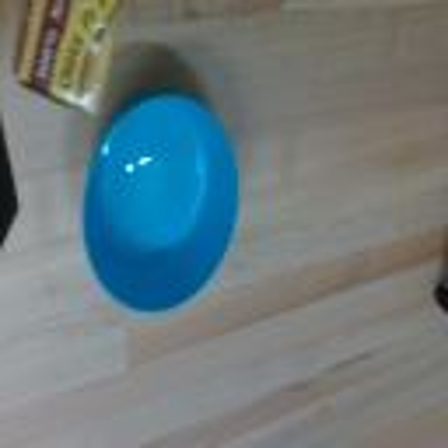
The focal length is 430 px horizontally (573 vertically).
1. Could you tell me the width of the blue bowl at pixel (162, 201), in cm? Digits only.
13.7
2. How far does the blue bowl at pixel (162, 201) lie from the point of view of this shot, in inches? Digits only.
16.6
